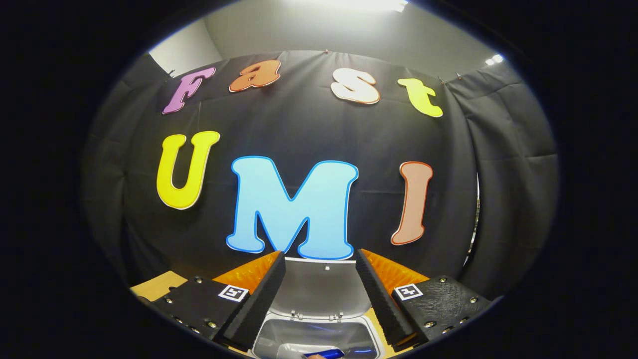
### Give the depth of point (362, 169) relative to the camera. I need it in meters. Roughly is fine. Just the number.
0.42

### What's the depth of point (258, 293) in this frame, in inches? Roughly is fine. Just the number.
3

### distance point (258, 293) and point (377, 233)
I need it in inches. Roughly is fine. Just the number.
16

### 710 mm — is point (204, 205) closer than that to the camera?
yes

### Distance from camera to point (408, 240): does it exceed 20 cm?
yes

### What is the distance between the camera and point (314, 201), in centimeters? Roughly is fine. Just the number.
39

